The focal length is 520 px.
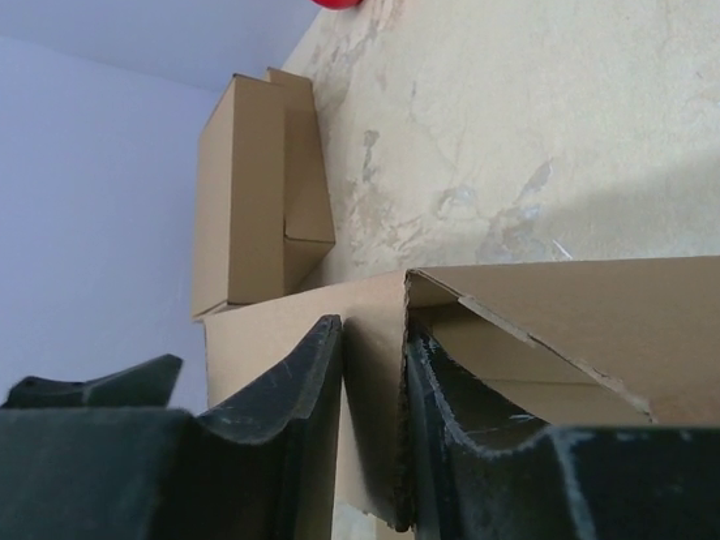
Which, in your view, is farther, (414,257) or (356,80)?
(356,80)

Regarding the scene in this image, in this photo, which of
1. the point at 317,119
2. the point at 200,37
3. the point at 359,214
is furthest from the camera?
the point at 200,37

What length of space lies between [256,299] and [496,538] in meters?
0.509

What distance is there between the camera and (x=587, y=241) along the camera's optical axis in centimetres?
30.0

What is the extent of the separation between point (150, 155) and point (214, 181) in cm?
26.1

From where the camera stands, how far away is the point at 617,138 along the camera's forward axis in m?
0.287

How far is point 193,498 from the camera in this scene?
3.2cm

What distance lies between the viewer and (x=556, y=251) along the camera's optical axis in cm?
31.9

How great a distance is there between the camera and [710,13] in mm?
245

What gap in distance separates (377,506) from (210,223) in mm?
538

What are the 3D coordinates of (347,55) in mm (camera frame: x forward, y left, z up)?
(608, 15, 256)

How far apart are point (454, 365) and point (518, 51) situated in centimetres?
32.5

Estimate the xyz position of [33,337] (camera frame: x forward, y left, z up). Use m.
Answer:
(0.687, 0.432, -0.089)

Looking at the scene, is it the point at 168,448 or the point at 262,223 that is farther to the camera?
the point at 262,223

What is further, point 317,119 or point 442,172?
point 317,119

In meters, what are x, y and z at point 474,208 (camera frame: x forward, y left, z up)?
(0.391, -0.088, 0.048)

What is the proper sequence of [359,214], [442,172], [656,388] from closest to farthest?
[656,388], [442,172], [359,214]

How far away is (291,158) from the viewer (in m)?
0.611

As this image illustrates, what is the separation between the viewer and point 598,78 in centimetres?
30.0

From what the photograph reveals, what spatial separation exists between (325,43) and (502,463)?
0.705 m

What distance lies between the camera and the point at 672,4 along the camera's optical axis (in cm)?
26.3

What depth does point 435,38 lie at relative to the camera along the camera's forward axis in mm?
452

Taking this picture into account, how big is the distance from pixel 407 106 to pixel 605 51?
214 millimetres
